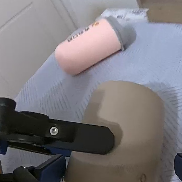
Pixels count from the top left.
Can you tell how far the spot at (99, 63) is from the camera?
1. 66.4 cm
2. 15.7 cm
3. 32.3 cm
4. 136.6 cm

3.

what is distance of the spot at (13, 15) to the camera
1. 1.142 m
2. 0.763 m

1.

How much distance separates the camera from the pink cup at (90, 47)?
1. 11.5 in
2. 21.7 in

1.

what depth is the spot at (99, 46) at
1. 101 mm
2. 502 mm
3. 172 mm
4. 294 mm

4.

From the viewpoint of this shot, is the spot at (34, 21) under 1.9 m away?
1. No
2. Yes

2.

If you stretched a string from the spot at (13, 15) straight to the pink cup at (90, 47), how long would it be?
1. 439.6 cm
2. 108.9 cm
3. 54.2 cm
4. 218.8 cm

2.

